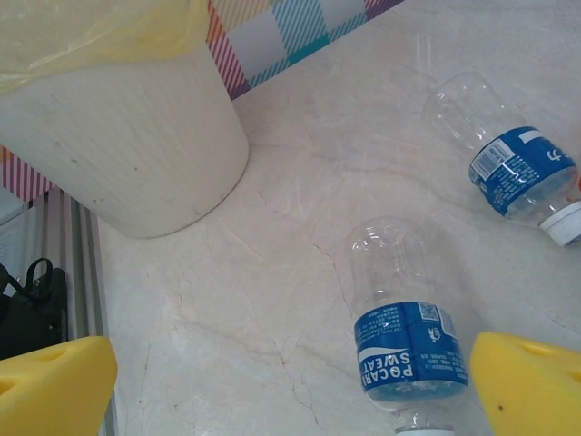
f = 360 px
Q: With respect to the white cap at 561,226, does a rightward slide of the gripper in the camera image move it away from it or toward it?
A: toward it
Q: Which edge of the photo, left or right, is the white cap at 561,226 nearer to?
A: right
